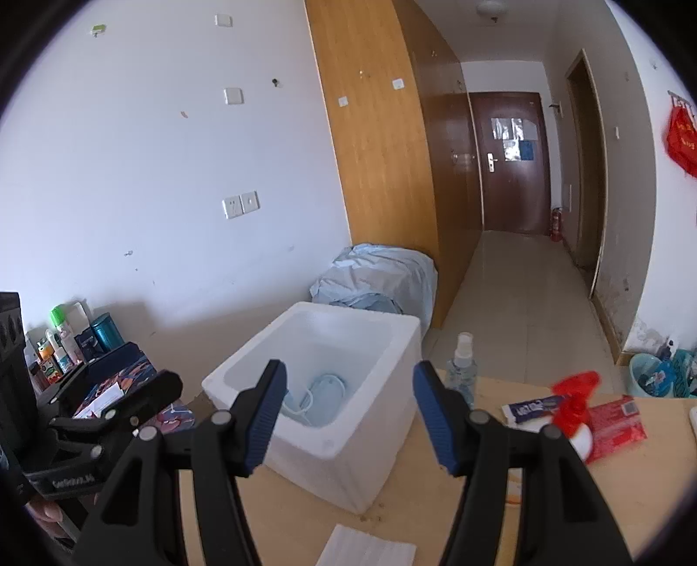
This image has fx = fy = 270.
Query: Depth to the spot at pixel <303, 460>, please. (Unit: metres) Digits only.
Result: 0.175
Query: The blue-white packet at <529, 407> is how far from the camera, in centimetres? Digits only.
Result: 28.3
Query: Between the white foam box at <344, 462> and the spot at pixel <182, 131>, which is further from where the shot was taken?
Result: spot at pixel <182, 131>
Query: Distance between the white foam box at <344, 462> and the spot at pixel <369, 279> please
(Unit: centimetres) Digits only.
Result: 121.2
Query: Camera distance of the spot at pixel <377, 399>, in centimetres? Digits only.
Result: 19.7
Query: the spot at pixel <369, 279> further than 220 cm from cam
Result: Nope
